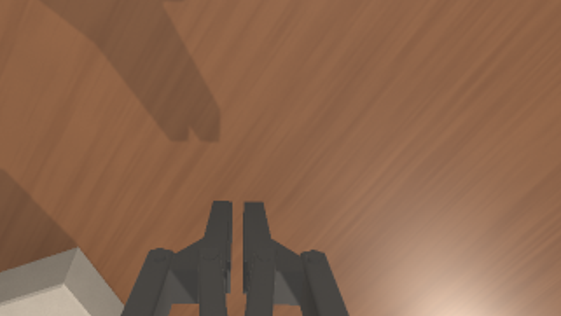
i need the depth for the point at <205, 215>
Use cm. Answer in JSON.
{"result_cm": 19.5}

Can you measure the point at <418, 164> to the point at <205, 215>? Use cm. Answer in JSON.
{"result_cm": 8.5}

How far does the point at <103, 198> sit from the point at <521, 63>? Use cm. Answer in JSON.
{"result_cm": 15.9}

